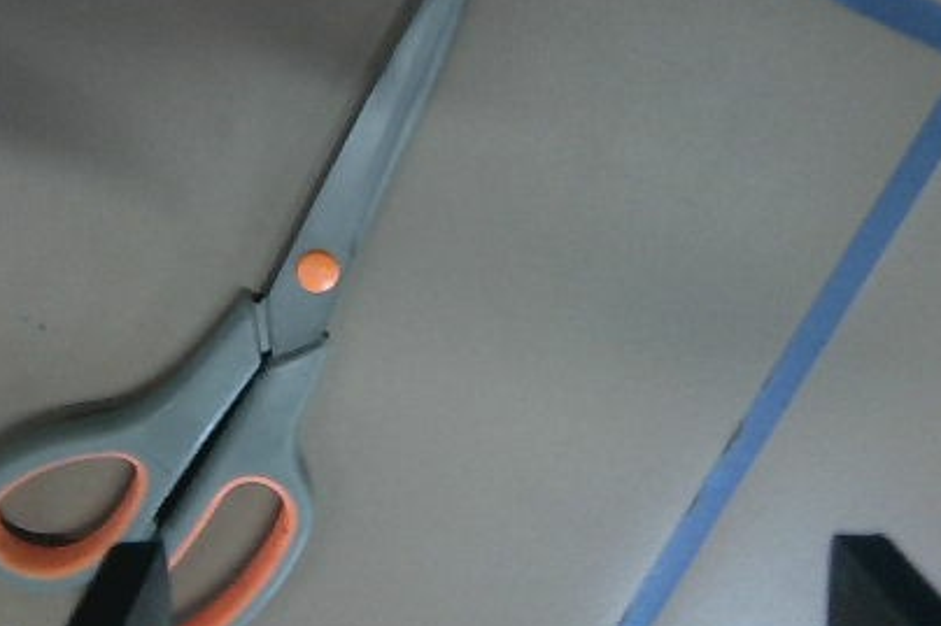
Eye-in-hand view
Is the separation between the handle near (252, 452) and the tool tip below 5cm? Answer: no
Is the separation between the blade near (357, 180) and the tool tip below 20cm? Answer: yes
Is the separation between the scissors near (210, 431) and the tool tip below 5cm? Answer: no
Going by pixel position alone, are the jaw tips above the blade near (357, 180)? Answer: no
